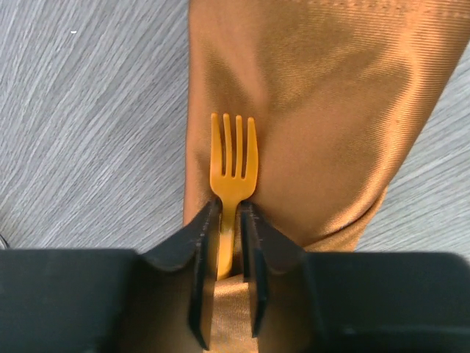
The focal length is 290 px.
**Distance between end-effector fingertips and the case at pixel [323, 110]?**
2.7 in

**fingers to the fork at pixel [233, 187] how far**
0.7 in

